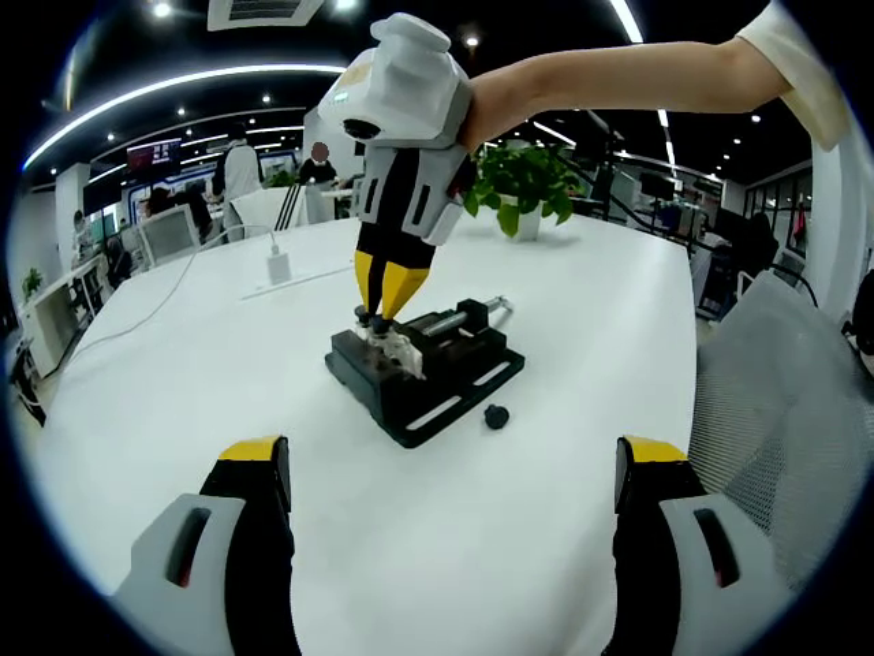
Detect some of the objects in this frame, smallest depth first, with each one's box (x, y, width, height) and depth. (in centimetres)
- small black knob: [485, 405, 24, 24], 20.4 cm
- small black knob: [371, 314, 22, 21], 21.6 cm
- black bench vise: [325, 297, 199, 151], 24.5 cm
- white power adapter: [268, 243, 23, 43], 42.8 cm
- green potted plant: [464, 145, 116, 96], 69.2 cm
- computer monitor: [639, 172, 36, 29], 363.2 cm

